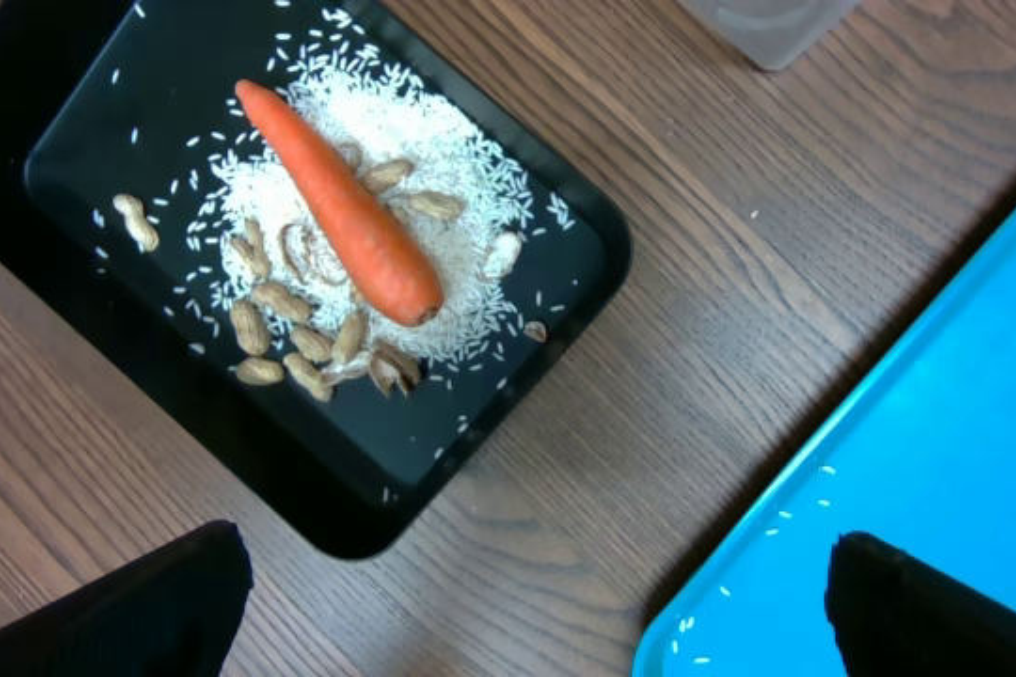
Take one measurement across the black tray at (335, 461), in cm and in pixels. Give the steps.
Real size: about 18.9 cm
Opposite edges: (117, 362), (412, 33)
Size in pixels = sqrt((412 - 117)^2 + (362 - 33)^2) = 442 px
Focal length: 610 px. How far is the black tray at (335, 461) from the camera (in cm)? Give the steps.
Depth = focal length * real size / size in pixels = 610 * 18.9 / 442 = 26.1 cm
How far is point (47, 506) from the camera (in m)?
0.307
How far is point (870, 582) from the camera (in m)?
0.084
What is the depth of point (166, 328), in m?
0.287
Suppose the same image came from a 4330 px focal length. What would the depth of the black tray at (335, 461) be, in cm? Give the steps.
Depth = focal length * real size / size in pixels = 4330 * 18.9 / 442 = 185.2 cm
